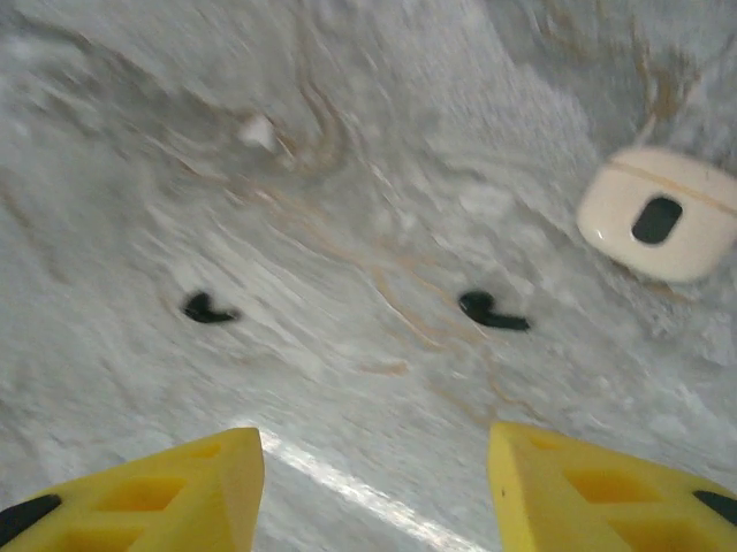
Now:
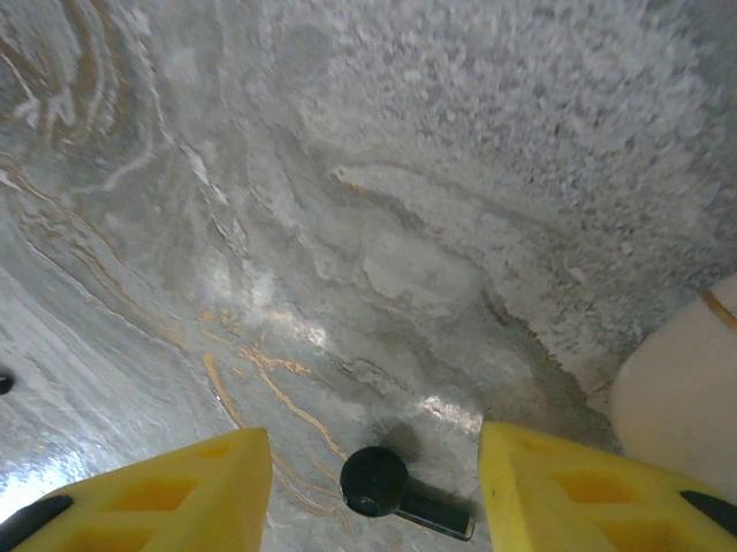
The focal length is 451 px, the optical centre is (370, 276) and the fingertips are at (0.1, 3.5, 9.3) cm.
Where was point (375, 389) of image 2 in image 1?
[469, 261]
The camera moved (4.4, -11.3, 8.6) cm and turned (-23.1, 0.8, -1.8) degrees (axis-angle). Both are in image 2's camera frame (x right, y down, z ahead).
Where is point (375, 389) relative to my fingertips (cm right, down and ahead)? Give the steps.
Match in image 1: (469, 261)
Lens distortion: small
With the camera's turn undone = (469, 261) rotated by (23.1, -0.8, 1.8) degrees = (476, 70)
Parallax in y = 70 - 389 = -319 px
Pixels from centre = 70 - 276 = -206 px
Depth = (focal length * move down - pixels from centre * move ahead) / parallax = (451 * (-11.3) - (-206) * 8.6) / (-319) = (-5096.3 - (-1771.6)) / (-319) = -3324.7 / (-319) = 10.4 cm
Right of the camera = (x - centre x) * depth / focal length = (375 - 370) * 10.4 / 451 = 0.1 cm
Down from the camera = (y - centre y) * depth / focal length = (389 - 276) * 10.4 / 451 = 2.6 cm
From the fingertips = (right, down, depth) - fingertips = (0.1, 2.6, 10.4) - (0.1, 3.5, 9.3) = (0.0, -0.9, 1.1) cm
Between the fingers? maybe
